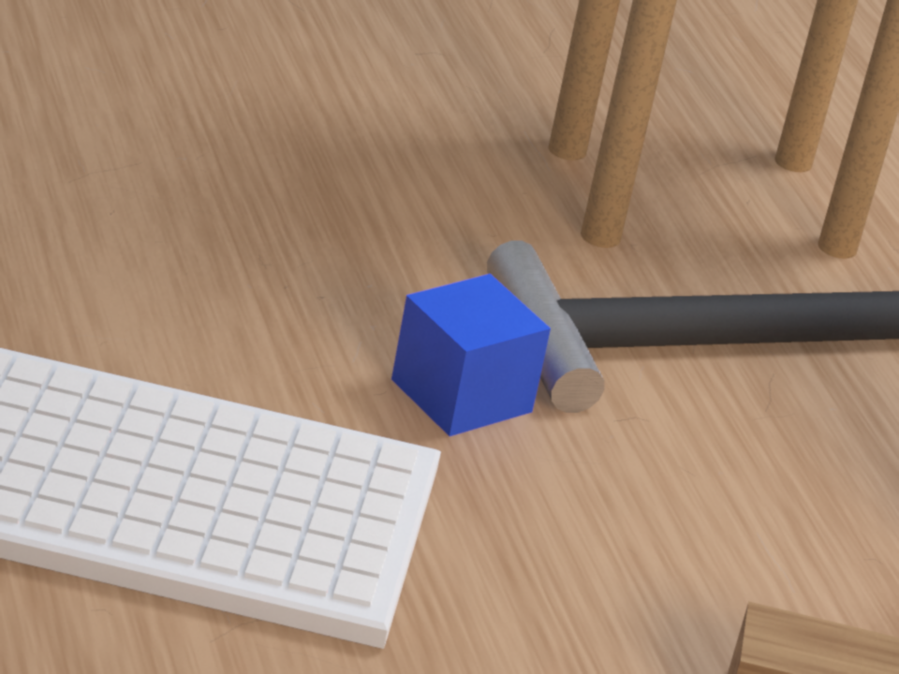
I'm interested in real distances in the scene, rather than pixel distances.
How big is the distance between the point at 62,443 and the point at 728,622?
0.301 m

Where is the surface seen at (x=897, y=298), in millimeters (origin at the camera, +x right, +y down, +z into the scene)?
(229, -20, 1337)

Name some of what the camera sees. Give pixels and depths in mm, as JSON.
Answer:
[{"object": "block", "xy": [469, 354], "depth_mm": 1195}]

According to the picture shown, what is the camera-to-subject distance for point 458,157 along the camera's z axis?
1434 mm

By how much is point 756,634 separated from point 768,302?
10.99 inches

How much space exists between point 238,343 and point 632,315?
19.5cm

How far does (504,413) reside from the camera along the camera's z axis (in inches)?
48.58

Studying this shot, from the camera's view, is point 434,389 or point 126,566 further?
point 434,389

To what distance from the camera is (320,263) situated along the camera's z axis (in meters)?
1.324

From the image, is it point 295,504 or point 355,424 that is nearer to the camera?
point 295,504

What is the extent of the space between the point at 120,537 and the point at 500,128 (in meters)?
0.456

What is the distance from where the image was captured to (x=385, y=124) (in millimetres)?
1451

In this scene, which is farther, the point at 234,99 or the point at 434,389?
the point at 234,99

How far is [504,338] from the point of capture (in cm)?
120.6

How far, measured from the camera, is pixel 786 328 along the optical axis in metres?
1.315

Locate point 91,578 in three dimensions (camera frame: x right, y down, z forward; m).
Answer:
(-0.150, 0.101, 1.093)

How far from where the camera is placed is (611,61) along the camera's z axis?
1557 mm

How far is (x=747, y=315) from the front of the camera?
51.47 inches
